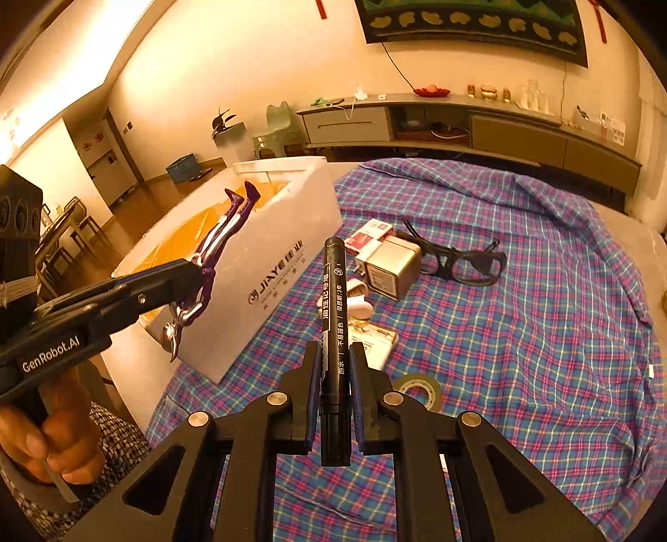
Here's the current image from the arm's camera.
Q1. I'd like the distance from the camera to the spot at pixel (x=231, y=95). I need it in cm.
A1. That's 183.0 cm.

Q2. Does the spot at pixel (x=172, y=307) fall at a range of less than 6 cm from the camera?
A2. No

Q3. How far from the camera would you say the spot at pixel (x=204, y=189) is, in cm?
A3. Maybe 39.4 cm.

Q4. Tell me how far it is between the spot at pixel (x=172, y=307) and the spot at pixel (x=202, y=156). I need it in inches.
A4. 134.2 in

